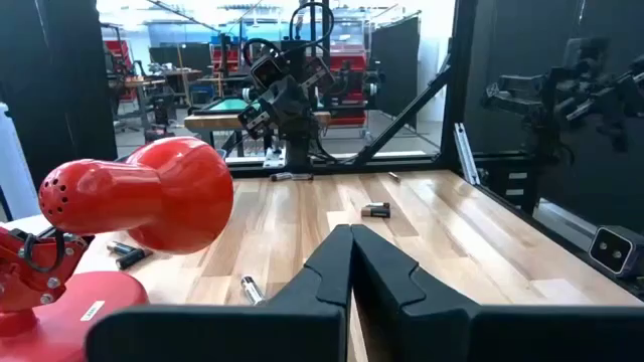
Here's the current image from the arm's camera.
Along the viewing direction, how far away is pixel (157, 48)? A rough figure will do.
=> Around 4.01 m
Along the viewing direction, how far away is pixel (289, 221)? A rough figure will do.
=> Around 0.54 m
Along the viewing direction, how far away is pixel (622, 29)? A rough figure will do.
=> Around 1.19 m
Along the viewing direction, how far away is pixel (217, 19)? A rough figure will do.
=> Around 3.63 m
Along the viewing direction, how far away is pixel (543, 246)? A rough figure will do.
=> Around 0.46 m
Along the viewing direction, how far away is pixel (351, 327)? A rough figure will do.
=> Around 0.33 m
